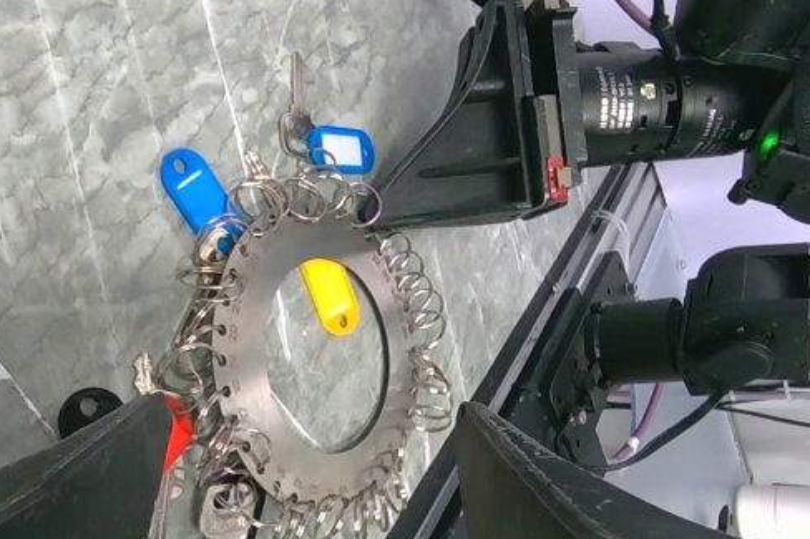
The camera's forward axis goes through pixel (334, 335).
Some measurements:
> Suppose the camera sits at the origin with axes x right, y down, z forward. Where, in m, is the grey metal disc?
-0.037, 0.019, 0.259
